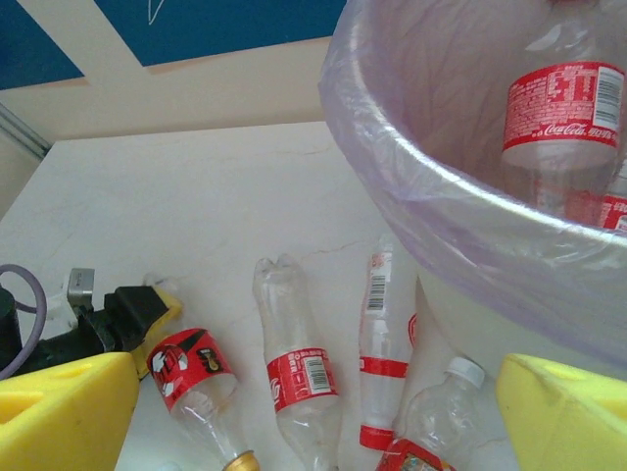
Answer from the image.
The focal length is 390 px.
which is deeper the pale pink bin at (410, 177) or the red-labelled bottle at (563, 109)
Reply in plain English.

Of the pale pink bin at (410, 177) and the red-labelled bottle at (563, 109), the more remote from the camera is the red-labelled bottle.

Depth reading at the surface at (140, 38)? Reply in plain English.

Seen from the camera, the surface at (140, 38) lies at a depth of 55.2 cm.

Out of the surface at (243, 426) and the surface at (250, 451), which one is the farther away? Reply in plain English.

Between the surface at (243, 426) and the surface at (250, 451), the greater distance from the camera belongs to the surface at (243, 426).

whats closer to the camera the surface at (530, 89) or the surface at (133, 340)
Reply in plain English.

Between the surface at (530, 89) and the surface at (133, 340), the one more in the foreground is the surface at (530, 89).

depth from camera for the surface at (135, 161)
Reply in plain English.

The depth of the surface at (135, 161) is 69.2 cm.

What's the z-distance of the surface at (349, 361) from the camera? Reply in plain English.

The depth at the surface at (349, 361) is 40.1 cm.

how far away is the red-labelled bottle at (563, 109) from the pale pink bin at (410, 177)
Reply in plain English.

Going straight from the pale pink bin at (410, 177) to the red-labelled bottle at (563, 109) covers 14.3 cm.

